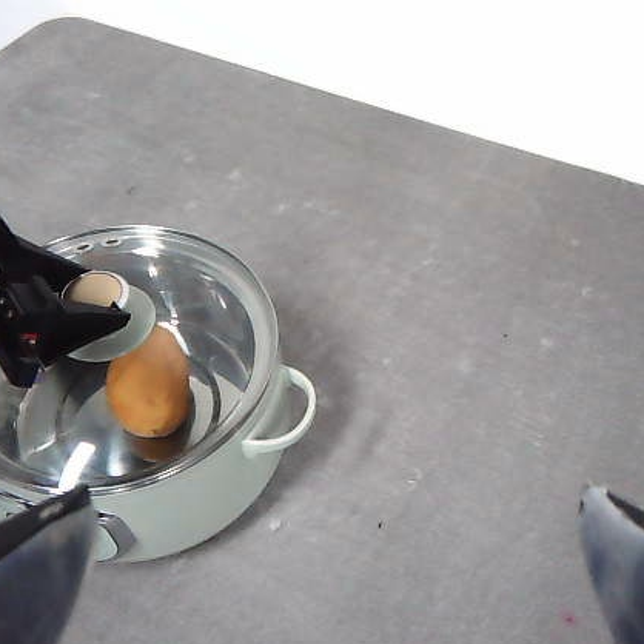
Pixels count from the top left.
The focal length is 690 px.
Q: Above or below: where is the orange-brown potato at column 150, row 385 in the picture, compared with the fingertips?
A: Above.
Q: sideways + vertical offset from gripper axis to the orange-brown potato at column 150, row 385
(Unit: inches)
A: Left: 5.6 in, then down: 5.1 in.
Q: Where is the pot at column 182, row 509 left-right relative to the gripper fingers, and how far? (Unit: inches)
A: Left: 4.3 in.
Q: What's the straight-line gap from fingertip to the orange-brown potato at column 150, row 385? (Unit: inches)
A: ~16.4 in.
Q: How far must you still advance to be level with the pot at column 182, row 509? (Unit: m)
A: ~0.297 m.
